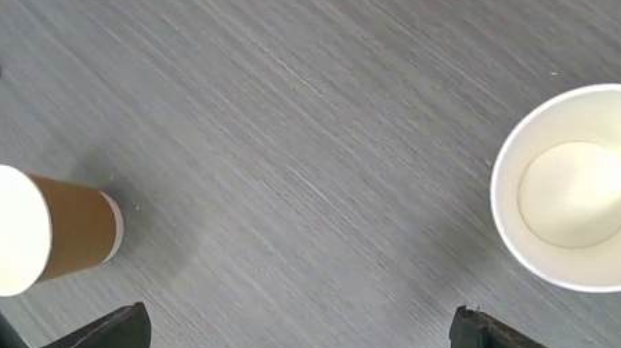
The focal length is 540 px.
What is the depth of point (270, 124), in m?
0.39
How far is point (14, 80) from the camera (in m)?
0.46
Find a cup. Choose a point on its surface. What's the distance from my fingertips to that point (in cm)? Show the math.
Where the fingertips would meet: at (300, 321), depth ≈ 14.9 cm
Cup: at (605, 191), depth ≈ 30.6 cm
Forward = object depth - fingertip depth = 30.6 - 14.9 = 15.7 cm
Right of the fingertips ≈ 17.0 cm
Down from the fingertips ≈ -5.5 cm
Straight-line distance = sqrt(forward^2 + right^2 + down^2) = sqrt(15.7^2 + 17.0^2 + (-5.5)^2) = 23.8 cm
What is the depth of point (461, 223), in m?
0.35
